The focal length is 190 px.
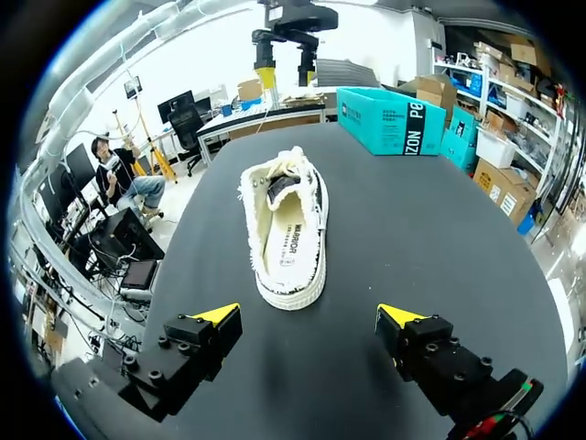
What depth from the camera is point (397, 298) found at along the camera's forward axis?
0.631ft

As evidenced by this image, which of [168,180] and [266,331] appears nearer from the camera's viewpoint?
[266,331]

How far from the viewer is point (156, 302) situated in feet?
0.682

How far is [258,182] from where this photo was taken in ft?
0.728

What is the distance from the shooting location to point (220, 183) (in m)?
0.410

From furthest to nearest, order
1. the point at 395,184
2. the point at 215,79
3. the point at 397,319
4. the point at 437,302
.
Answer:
1. the point at 215,79
2. the point at 395,184
3. the point at 437,302
4. the point at 397,319

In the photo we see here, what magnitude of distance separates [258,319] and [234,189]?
0.285 meters

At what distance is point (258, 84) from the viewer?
1441 mm

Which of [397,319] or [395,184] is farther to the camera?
[395,184]

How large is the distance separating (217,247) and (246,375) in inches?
7.48

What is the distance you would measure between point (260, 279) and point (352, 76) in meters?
3.373

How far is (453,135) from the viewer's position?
1087mm

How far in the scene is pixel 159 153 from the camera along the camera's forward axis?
2.145 meters

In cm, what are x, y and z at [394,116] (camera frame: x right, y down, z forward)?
(20.7, -27.3, 35.6)

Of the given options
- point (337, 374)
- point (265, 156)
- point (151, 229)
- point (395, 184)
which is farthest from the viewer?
point (151, 229)

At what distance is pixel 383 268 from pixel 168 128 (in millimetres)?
3596

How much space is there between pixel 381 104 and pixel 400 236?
1.001ft

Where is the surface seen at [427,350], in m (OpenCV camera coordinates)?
(0.044, 0.043, 0.050)

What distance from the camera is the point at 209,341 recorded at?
0.064m

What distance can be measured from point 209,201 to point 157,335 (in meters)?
0.280

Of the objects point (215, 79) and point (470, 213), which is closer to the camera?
point (470, 213)

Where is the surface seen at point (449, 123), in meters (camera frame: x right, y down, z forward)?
(1.386, -1.066, 1.244)

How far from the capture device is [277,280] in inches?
7.65
